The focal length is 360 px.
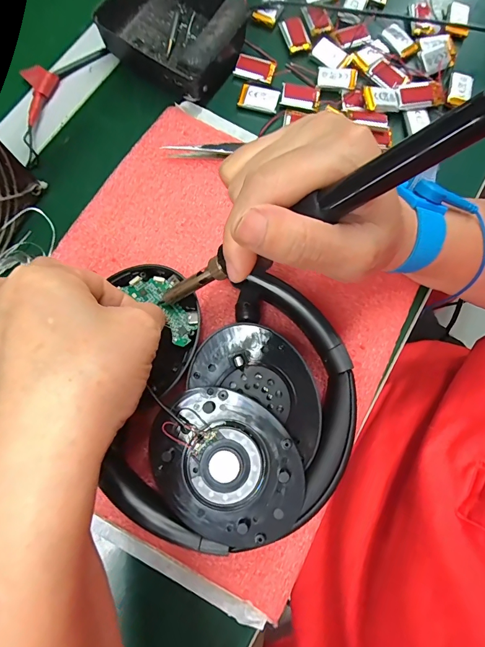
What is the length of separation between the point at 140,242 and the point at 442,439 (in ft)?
0.765

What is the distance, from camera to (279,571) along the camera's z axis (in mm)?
214

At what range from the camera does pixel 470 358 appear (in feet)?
0.872

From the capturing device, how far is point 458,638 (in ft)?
0.499

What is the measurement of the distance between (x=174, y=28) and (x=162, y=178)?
134mm

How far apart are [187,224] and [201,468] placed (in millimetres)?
159

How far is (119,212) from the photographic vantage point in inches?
10.03

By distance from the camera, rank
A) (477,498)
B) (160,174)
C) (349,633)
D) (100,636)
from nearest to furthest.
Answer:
(100,636), (477,498), (349,633), (160,174)

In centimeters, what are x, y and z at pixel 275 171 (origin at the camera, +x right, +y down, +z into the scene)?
(1.3, -5.9, 13.8)

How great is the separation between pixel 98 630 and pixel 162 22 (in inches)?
15.34

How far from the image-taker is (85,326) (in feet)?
0.467

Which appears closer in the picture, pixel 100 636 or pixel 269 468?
pixel 100 636

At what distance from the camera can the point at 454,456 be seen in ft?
0.684

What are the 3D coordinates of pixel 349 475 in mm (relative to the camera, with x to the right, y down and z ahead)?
(89, 126, 304)

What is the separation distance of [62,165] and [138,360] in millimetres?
198

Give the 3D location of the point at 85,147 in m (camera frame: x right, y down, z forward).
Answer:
(-0.118, -0.132, 0.273)

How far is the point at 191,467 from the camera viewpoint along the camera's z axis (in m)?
0.194

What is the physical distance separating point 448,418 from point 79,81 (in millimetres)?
368

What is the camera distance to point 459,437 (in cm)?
21.3

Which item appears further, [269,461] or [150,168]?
[150,168]

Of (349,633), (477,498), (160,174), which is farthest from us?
(160,174)

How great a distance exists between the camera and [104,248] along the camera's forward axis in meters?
0.250

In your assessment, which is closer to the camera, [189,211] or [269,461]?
[269,461]
